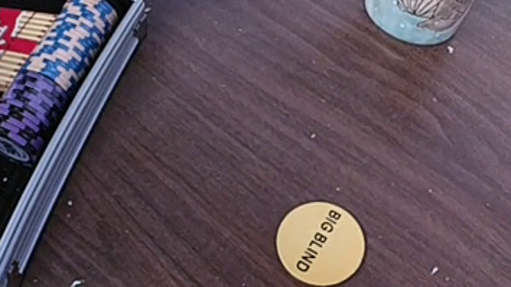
grip width for the yellow button near (318,238) (inches): 2
